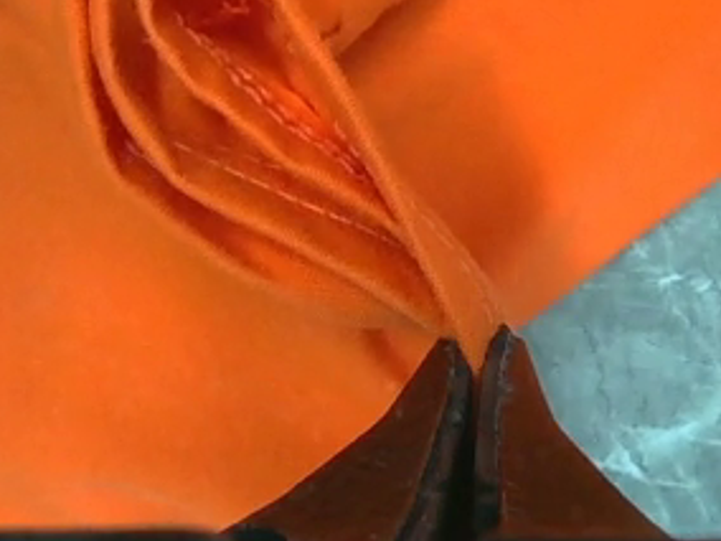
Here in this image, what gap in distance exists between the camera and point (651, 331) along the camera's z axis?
207mm

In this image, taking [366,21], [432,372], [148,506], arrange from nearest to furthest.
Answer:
[432,372], [366,21], [148,506]

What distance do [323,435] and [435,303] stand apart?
4.1 cm

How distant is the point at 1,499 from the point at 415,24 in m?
0.118

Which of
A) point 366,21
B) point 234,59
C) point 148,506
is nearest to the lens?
point 234,59

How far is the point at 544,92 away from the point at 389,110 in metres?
0.029

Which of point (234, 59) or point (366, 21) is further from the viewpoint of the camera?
point (366, 21)

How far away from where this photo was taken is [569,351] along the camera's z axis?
209mm

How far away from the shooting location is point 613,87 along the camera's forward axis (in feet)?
0.606

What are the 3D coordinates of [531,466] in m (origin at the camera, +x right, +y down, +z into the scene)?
(0.016, 0.018, 0.093)

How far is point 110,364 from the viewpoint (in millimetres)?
190

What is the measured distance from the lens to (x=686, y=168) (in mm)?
190

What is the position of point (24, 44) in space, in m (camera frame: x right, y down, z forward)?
(-0.055, -0.038, 0.174)

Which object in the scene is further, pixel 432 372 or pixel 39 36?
pixel 39 36

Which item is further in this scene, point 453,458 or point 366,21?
point 366,21

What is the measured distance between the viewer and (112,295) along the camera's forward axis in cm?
18.5

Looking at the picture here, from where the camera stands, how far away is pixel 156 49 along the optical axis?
0.151 m

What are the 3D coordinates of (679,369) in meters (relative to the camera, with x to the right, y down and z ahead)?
(0.069, 0.021, 0.209)

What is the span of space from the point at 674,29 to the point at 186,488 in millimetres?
127

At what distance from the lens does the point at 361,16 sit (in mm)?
175

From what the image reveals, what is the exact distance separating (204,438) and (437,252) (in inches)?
2.65

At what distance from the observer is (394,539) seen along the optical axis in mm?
77

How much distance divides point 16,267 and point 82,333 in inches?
0.63
